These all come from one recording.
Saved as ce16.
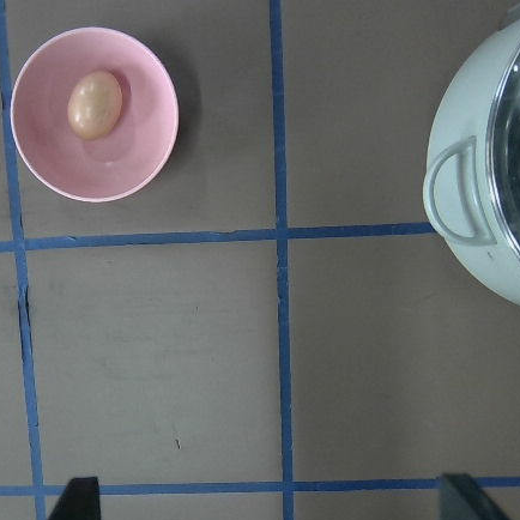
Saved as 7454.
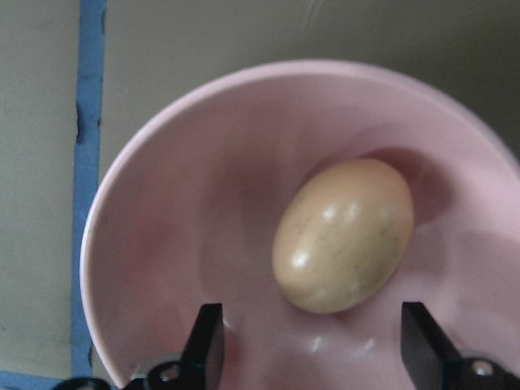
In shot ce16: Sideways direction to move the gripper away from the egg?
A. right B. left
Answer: A
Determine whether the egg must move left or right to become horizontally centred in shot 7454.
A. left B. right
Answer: A
